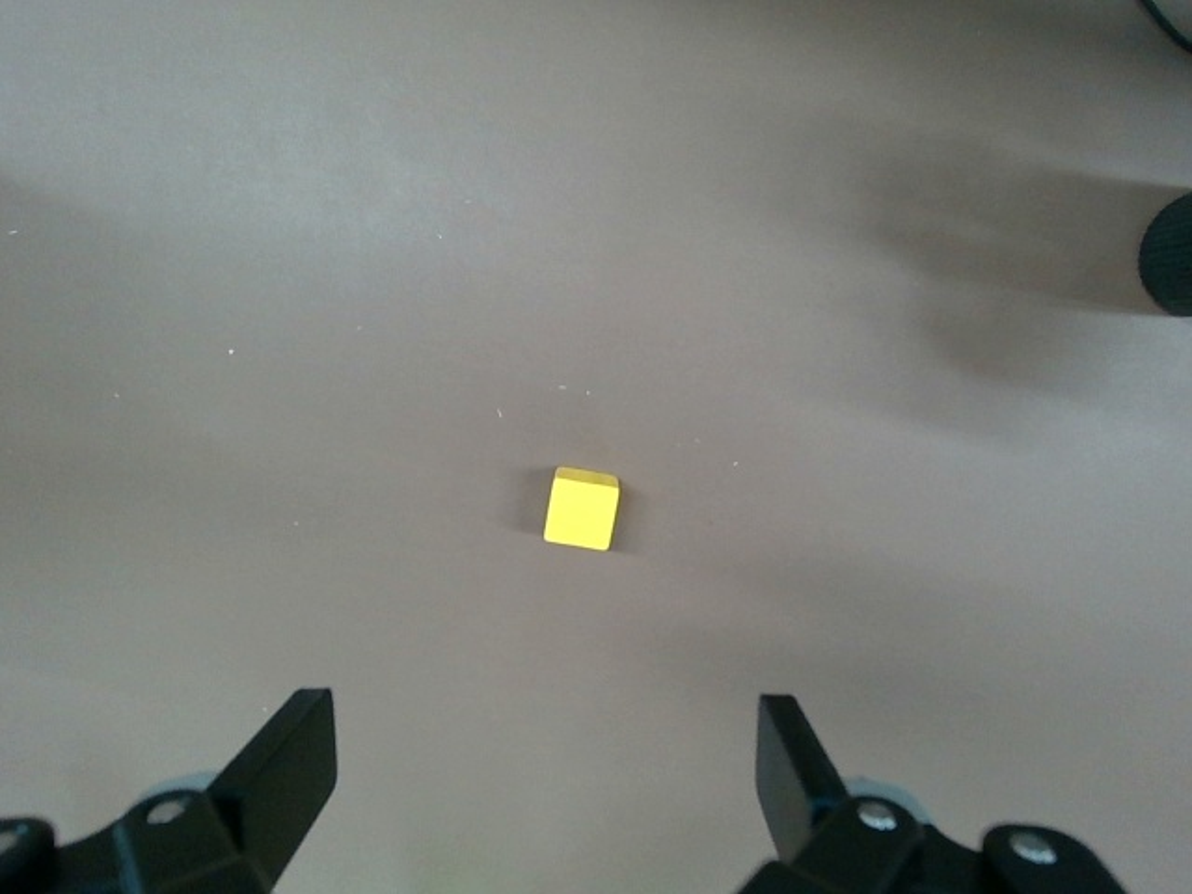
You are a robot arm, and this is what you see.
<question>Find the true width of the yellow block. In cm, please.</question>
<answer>approximately 4.8 centimeters</answer>
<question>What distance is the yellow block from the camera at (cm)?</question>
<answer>approximately 53.7 centimeters</answer>
